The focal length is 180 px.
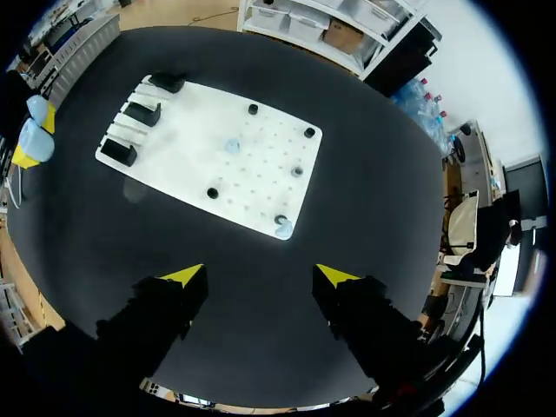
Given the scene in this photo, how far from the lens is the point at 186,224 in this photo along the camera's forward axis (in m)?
0.195

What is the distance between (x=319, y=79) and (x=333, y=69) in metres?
0.061

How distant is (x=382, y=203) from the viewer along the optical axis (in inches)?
9.68

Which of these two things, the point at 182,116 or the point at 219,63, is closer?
the point at 182,116

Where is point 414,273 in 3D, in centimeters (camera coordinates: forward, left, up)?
(25.0, -28.6, -13.7)

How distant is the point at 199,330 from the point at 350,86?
0.462 metres

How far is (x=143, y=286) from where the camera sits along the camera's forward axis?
0.200 feet

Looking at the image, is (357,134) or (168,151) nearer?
(168,151)

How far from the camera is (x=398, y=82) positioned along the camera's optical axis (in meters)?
1.036

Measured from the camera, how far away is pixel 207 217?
0.200 m

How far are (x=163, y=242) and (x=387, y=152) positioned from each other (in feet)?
1.200

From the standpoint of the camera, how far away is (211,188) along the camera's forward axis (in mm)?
188

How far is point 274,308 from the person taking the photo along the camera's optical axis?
20.0 cm

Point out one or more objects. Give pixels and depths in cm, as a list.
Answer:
- white pegboard (183,130): 20.1 cm

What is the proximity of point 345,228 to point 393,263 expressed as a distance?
127 millimetres

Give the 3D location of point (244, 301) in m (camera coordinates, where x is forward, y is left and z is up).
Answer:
(0.195, 0.026, -0.118)

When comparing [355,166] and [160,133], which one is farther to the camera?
[355,166]

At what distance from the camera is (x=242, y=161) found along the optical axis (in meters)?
0.210
